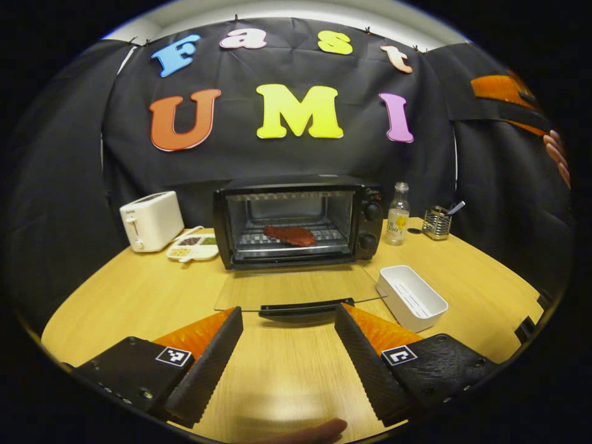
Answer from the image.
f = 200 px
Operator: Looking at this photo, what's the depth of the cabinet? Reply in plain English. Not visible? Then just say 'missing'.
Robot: missing
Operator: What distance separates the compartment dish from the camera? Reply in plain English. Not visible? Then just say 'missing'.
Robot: Close to 0.480 m.
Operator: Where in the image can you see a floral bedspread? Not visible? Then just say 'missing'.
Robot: missing
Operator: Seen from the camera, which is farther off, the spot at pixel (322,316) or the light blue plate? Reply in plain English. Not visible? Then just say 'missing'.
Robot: missing
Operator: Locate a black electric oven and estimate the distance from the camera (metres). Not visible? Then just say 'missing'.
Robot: (293,185), 0.349 m
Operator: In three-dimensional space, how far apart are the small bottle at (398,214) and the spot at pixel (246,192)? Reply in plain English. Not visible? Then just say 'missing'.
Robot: Best guess: 0.378 m.
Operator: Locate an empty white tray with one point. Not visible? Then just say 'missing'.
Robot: (412,297)
